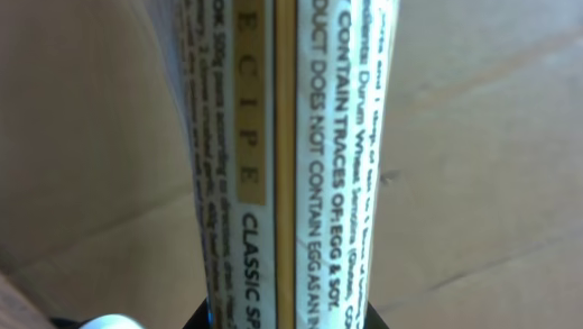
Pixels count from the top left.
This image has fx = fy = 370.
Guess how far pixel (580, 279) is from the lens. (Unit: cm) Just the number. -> 24.5
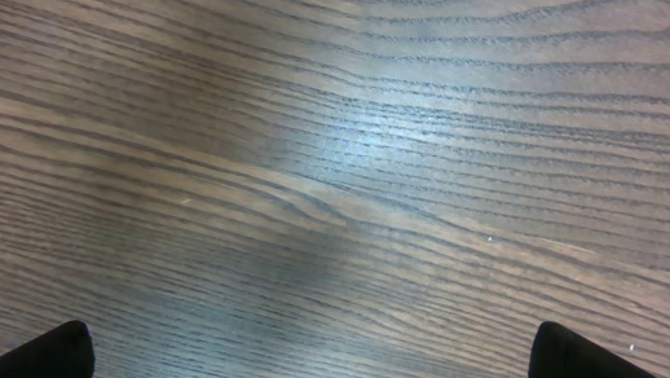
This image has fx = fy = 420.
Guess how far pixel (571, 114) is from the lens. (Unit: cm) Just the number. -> 20.7
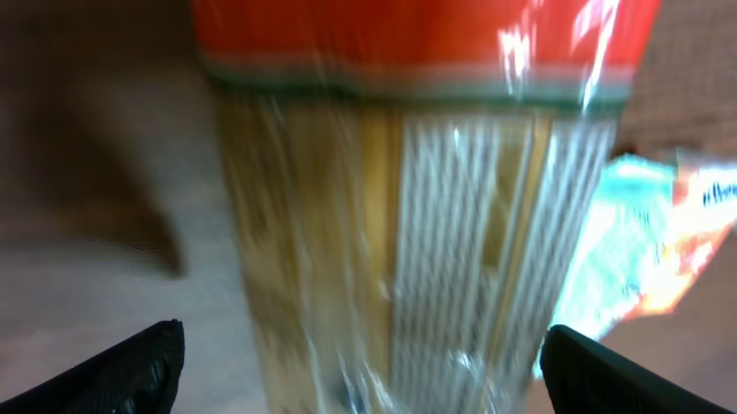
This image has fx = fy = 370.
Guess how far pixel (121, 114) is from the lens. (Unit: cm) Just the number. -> 8.4
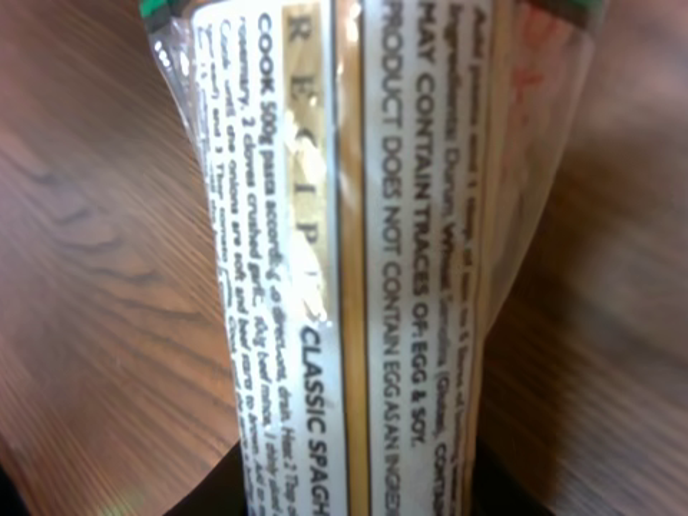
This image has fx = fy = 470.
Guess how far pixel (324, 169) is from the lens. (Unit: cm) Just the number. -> 5.3
